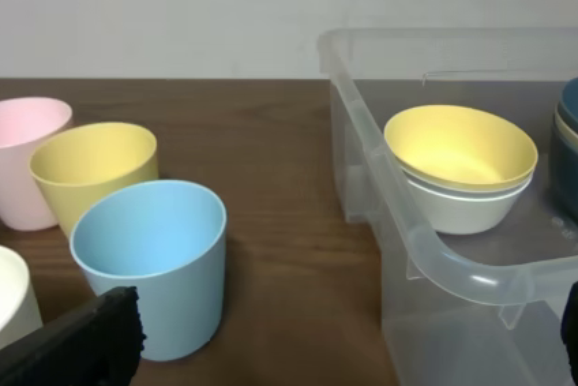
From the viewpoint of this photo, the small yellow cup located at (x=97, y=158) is thirty-two centimetres away.
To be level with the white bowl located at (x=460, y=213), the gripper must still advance twenty-one centimetres.
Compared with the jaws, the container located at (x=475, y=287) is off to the right.
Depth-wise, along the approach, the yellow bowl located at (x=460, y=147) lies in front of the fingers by thirty centimetres.
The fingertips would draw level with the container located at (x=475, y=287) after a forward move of four centimetres.
